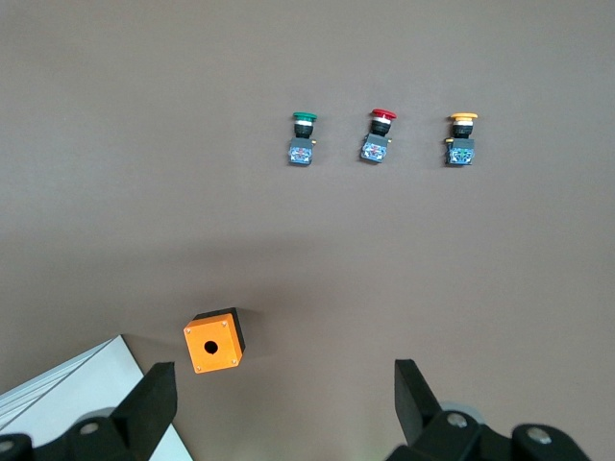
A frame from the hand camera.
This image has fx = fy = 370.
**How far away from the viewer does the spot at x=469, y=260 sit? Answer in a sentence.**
The range from the camera to the spot at x=469, y=260 is 61.6 cm.

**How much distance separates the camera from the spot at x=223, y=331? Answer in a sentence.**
The camera sees the spot at x=223, y=331 at a depth of 57.7 cm.

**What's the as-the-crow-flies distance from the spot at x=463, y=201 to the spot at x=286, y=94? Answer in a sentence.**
Taking depth into account, the spot at x=463, y=201 and the spot at x=286, y=94 are 33.2 cm apart.

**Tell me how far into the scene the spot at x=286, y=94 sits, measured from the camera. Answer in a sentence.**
Along the camera's viewing axis, the spot at x=286, y=94 is 58.5 cm out.

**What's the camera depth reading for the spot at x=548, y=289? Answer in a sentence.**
From where the picture was taken, the spot at x=548, y=289 is about 61.9 cm away.

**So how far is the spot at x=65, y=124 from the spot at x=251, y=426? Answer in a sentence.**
distance from the spot at x=65, y=124 to the spot at x=251, y=426 is roughly 60.7 cm

